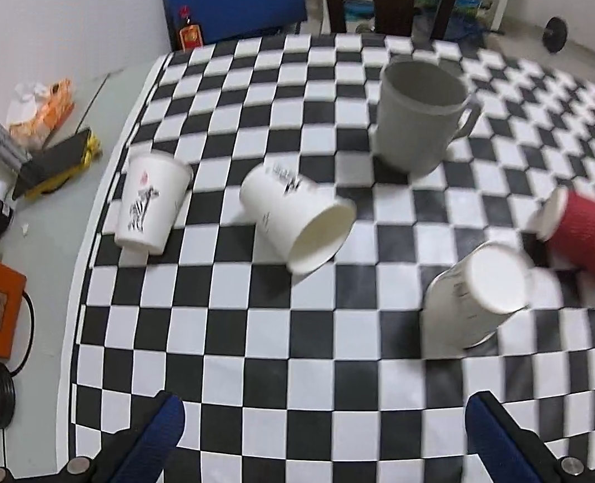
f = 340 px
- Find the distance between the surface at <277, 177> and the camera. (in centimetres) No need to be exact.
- It's 29 cm away.
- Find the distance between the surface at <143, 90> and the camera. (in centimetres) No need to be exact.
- It's 48 cm away.
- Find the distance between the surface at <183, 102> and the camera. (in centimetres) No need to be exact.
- It's 44 cm away.
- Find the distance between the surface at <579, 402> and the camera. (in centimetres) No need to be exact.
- It's 22 cm away.
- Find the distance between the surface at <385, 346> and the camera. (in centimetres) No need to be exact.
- It's 28 cm away.
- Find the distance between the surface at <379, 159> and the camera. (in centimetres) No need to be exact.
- It's 36 cm away.
